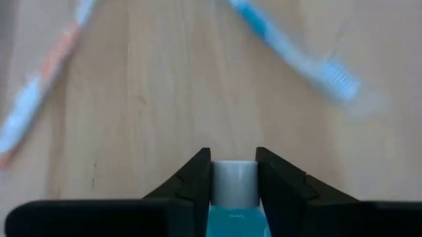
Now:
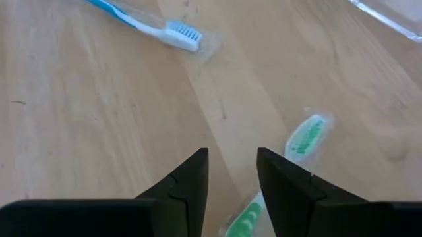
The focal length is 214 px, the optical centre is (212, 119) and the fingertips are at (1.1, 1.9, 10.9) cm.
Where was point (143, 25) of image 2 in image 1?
[293, 54]
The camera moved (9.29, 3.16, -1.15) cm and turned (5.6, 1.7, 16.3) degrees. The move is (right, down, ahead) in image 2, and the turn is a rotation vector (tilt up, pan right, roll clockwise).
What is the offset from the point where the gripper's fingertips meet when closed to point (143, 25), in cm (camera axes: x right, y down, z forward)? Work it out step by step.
In image 1: (293, 54)
Lens distortion: small
Corrected for the turn = (293, 54) rotated by (-5.6, -1.7, -16.3) degrees = (266, 58)
Parallax in x = 266 - 143 = 123 px
Pixels from centre = 266 - 212 = 54 px
Depth = (focal length * move right - pixels from centre * move ahead) / parallax = (214 * 9.29 - 54 * (-1.15)) / 123 = (1988.06 - (-62.1)) / 123 = 2050.16 / 123 = 16.7 cm
Right of the camera = (x - centre x) * depth / focal length = (143 - 212) * 16.7 / 214 = -5.4 cm
Down from the camera = (y - centre y) * depth / focal length = (25 - 119) * 16.7 / 214 = -7.3 cm
From the fingertips = (right, down, depth) - fingertips = (-5.4, -7.3, 16.7) - (1.1, 1.9, 10.9) = (-6.5, -9.2, 5.8) cm
Would closing now pinch that exact spot? no
